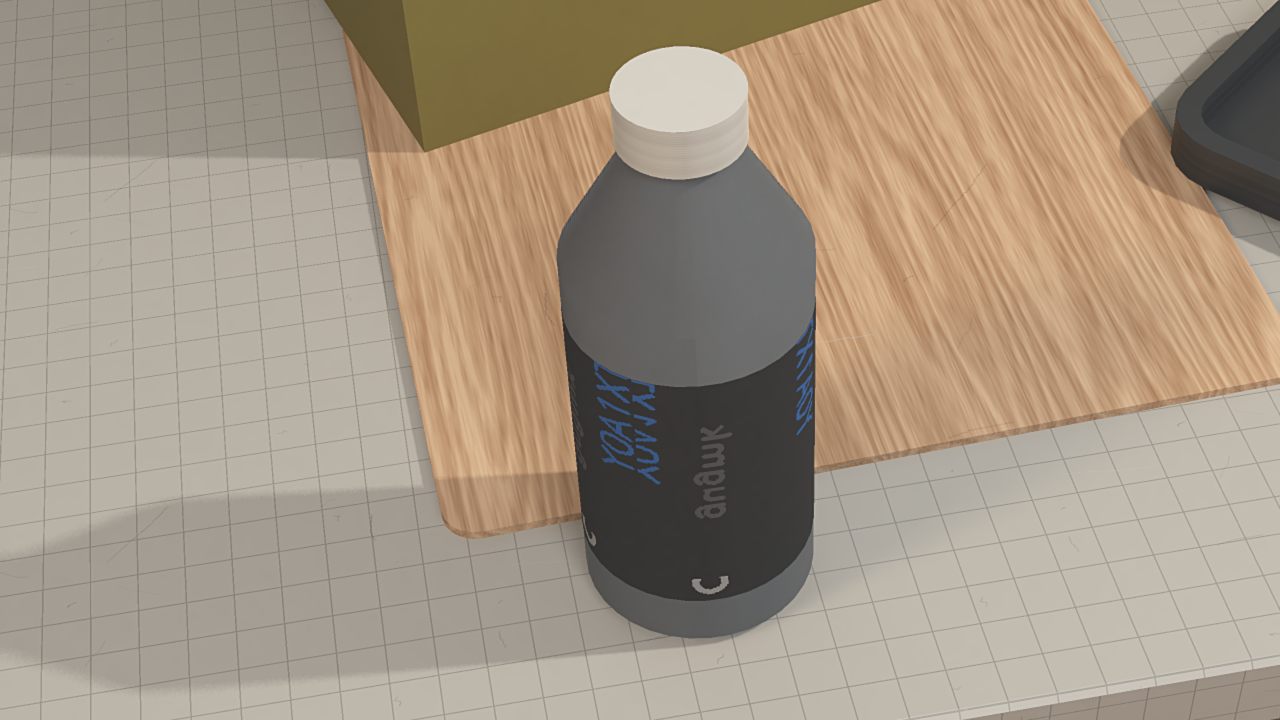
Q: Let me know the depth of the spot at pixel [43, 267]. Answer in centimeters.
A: 69.5 centimetres.
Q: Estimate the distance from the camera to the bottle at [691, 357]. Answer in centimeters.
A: 50.7 centimetres.
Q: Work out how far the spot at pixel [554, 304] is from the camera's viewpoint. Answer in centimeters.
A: 66.8 centimetres.
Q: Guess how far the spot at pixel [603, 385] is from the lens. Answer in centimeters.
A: 52.4 centimetres.
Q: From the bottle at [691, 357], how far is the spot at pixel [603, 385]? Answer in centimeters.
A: 2.7 centimetres.
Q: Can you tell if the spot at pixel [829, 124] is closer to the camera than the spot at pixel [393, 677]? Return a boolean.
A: False
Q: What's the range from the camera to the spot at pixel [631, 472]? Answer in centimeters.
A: 53.9 centimetres.
